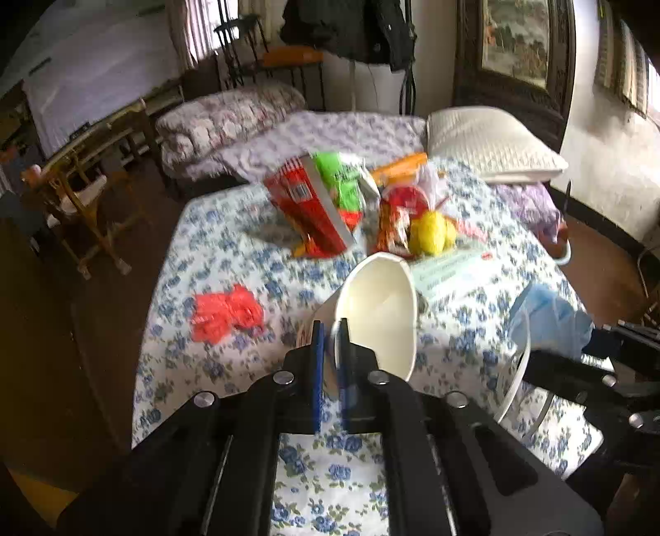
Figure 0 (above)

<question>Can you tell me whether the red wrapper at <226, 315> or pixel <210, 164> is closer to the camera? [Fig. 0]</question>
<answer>the red wrapper at <226, 315></answer>
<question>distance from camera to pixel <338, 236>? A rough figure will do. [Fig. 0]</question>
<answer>0.23 m</answer>
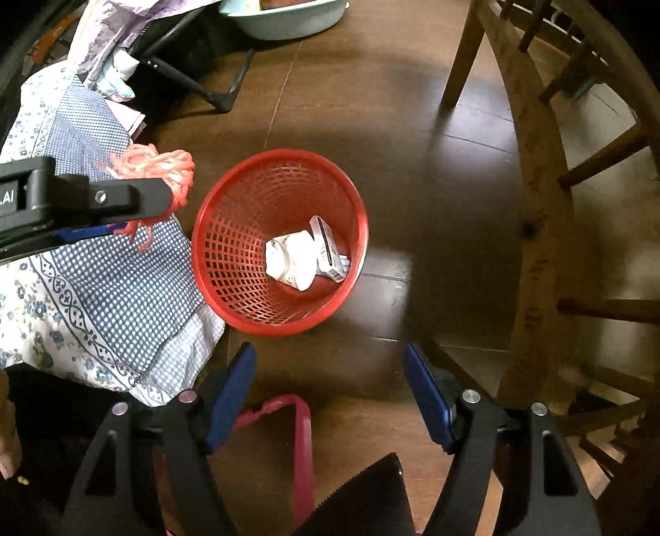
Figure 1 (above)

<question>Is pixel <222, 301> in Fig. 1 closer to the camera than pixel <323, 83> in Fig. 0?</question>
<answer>yes</answer>
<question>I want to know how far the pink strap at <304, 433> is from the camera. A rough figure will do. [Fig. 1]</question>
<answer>0.31 m</answer>
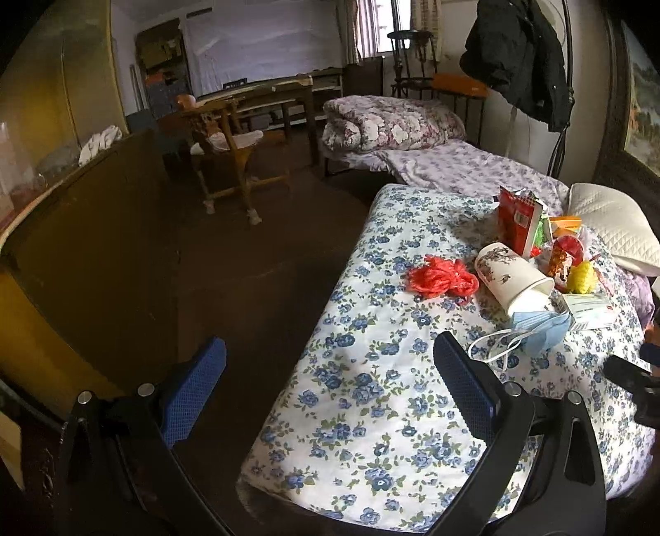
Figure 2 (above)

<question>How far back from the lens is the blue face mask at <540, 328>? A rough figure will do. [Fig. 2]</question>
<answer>0.16 m</answer>
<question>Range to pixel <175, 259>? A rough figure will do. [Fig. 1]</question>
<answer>0.30 m</answer>
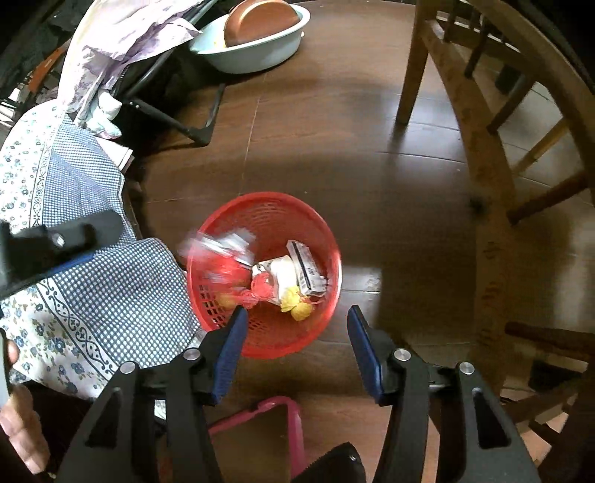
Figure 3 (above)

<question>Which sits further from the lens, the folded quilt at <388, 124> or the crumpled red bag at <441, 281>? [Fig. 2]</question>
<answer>the folded quilt</answer>
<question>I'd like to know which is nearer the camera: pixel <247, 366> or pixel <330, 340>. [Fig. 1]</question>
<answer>pixel <247, 366></answer>
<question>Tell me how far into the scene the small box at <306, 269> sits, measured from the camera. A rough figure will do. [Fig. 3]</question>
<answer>0.38 m</answer>
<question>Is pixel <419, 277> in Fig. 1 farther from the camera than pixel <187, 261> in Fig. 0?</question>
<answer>yes</answer>
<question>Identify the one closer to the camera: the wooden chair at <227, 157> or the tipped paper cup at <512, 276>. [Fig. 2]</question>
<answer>the tipped paper cup</answer>
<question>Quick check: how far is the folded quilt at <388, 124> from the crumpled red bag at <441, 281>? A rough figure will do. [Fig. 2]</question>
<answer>1.12 m</answer>
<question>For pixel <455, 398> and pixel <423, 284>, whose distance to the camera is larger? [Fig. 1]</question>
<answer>pixel <423, 284></answer>
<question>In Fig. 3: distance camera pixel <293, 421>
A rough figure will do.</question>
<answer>0.31 m</answer>
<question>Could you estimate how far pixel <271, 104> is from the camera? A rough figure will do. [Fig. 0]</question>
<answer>1.15 m</answer>
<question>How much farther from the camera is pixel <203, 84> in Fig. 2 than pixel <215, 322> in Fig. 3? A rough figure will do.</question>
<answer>1.82 m</answer>
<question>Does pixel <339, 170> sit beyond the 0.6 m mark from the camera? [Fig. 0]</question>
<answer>no</answer>
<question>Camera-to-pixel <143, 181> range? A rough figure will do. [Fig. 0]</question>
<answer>1.76 m</answer>
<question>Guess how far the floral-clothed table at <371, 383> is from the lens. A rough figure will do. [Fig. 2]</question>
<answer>0.19 m</answer>
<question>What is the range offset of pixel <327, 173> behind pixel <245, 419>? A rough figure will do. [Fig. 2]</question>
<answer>1.11 m</answer>
